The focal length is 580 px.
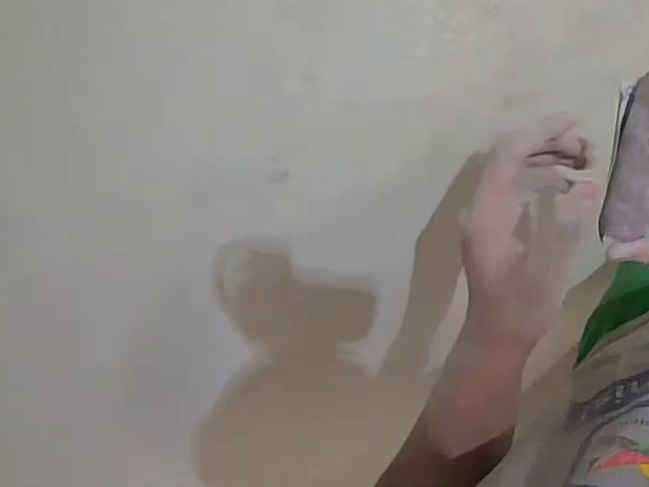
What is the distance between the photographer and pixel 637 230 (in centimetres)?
29.2

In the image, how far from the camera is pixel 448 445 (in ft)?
1.263

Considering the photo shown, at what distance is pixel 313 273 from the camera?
0.416 meters

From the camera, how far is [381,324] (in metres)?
0.555
